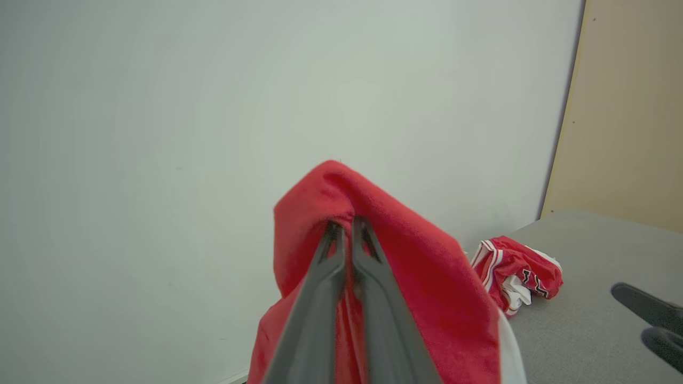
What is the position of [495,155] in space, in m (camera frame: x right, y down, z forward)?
(0.645, -0.203, 1.078)

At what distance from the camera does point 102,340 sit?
474mm

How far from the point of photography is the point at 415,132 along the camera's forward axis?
0.803m

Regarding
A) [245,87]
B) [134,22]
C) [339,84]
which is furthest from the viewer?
[339,84]

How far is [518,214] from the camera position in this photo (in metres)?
1.293

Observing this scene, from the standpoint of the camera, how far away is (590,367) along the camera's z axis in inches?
14.70

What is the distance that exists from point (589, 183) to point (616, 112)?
292 millimetres

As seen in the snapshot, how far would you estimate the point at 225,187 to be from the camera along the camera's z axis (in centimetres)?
53.9

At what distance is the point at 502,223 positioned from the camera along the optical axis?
1.259m

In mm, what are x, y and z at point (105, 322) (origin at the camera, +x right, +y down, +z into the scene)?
(-453, 229, 471)

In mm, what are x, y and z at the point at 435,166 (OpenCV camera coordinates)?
(323, -130, 895)

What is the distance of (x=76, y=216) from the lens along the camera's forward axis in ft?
1.354

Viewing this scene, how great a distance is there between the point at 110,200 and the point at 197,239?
0.163 meters

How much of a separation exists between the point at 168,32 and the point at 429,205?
2.775ft

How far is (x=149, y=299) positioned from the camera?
50.5 centimetres

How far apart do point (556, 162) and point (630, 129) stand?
0.896 ft

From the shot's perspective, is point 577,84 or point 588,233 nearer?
point 588,233

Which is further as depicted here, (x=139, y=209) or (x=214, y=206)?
(x=214, y=206)

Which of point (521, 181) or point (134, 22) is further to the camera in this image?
point (521, 181)

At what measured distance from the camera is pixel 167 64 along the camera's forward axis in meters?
0.434

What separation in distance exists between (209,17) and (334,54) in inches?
10.43

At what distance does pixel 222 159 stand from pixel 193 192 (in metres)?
0.086

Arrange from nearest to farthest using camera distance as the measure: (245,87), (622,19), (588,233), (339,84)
(245,87) → (339,84) → (588,233) → (622,19)
